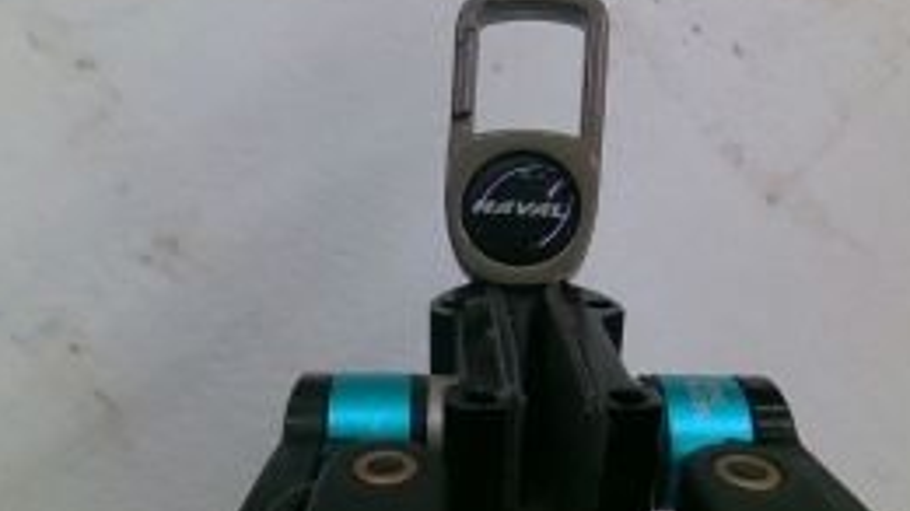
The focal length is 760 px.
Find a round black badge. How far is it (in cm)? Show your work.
Position in the image: (519, 211)
Edge pixels: (463, 210), (575, 210)
Size in the image = 575 - 463 = 112 px
Physical size ~ 1.8 cm
Depth = focal length * physical size / size in the image = 760 * 1.8 / 112 = 12.2 cm
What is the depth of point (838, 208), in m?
0.23
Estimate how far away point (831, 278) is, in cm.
22.2
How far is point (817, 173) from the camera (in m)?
0.23
